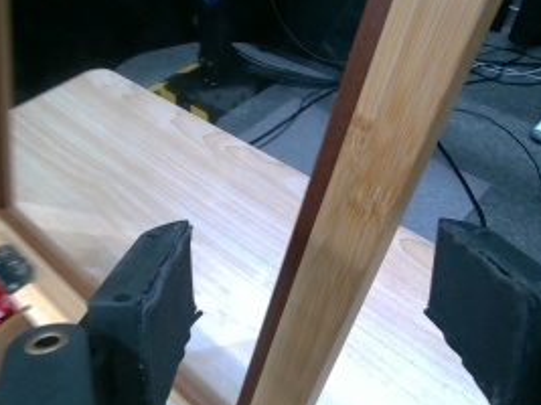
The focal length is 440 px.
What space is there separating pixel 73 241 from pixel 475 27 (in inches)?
8.28

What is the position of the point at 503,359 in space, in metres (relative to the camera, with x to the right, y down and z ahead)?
(0.040, 0.027, 0.075)

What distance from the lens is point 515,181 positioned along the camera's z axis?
1.29 metres

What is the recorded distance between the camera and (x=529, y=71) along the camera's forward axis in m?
1.65

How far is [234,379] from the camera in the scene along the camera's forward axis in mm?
169

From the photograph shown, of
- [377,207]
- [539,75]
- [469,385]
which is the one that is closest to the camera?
[377,207]

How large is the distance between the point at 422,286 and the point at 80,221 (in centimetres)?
22.8

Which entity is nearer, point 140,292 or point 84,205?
point 140,292

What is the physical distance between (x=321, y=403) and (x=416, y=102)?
217mm

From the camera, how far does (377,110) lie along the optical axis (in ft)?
0.33

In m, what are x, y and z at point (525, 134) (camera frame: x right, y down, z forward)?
(0.829, -0.220, 1.422)

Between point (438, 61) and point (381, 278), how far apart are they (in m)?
0.25

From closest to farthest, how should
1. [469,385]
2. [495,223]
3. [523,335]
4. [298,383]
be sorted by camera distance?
[523,335] < [298,383] < [469,385] < [495,223]

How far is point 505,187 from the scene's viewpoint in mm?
1272

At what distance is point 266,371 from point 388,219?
0.07 meters

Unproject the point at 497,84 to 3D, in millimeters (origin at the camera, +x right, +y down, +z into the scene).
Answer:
(833, -434, 1617)

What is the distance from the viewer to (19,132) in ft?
0.78

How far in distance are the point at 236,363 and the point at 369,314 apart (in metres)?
0.15

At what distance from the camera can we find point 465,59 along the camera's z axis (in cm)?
9.0

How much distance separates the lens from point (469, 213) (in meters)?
1.22

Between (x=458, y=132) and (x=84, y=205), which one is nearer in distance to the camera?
(x=84, y=205)

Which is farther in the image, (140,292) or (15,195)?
(15,195)

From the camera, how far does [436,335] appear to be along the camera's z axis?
28.6 centimetres
